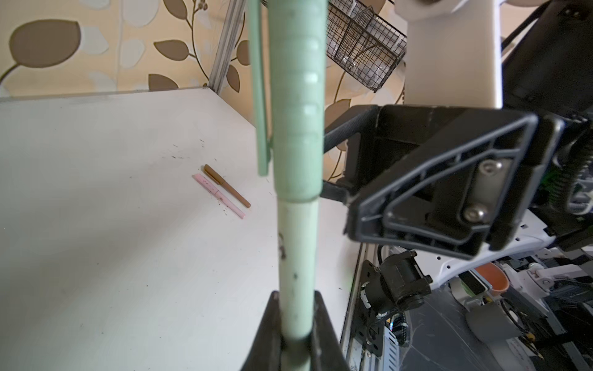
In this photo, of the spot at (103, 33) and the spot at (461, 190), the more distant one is the spot at (103, 33).
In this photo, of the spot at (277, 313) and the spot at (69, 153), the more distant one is the spot at (69, 153).
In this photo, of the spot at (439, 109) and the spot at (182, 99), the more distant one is the spot at (182, 99).
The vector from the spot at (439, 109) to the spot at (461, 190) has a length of 4 cm.
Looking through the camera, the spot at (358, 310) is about 43 cm away.
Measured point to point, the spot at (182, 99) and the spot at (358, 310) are 70 cm apart.
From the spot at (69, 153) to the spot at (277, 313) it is 48 cm.
